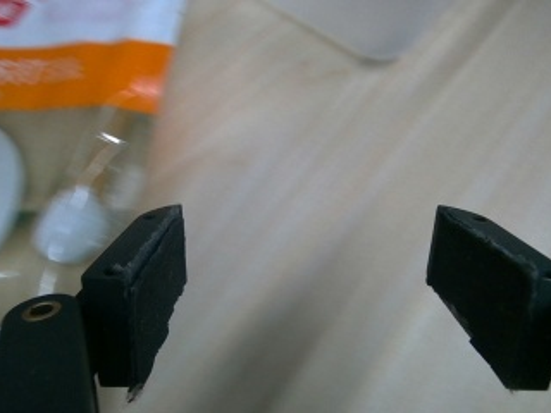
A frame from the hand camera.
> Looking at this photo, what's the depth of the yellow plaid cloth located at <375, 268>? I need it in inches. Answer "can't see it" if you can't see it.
can't see it
> please estimate depth for the packet located at <12, 110>
I need it in inches. Answer "can't see it" if you can't see it.
Approx. 6.3 inches.
